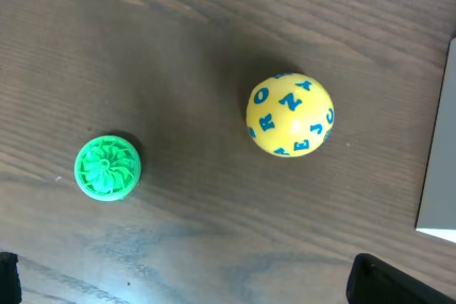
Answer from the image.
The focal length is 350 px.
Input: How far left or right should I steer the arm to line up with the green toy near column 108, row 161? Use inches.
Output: left: 2.1 inches
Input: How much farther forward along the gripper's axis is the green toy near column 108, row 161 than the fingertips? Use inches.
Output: 6.6 inches
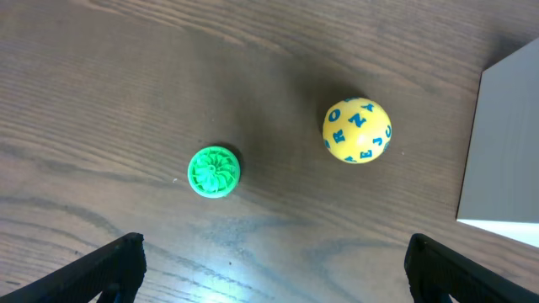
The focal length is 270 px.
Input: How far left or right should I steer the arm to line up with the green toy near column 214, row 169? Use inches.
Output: left: 2.2 inches
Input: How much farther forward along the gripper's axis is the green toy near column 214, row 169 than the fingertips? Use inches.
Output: 6.4 inches
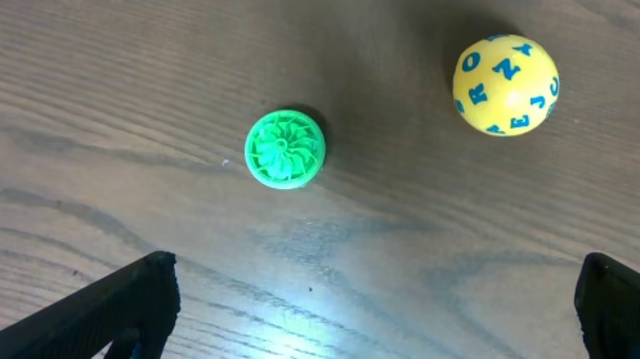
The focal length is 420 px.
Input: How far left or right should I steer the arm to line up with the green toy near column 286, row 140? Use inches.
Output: left: 2.1 inches
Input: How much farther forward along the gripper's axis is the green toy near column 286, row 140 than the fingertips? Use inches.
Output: 6.6 inches
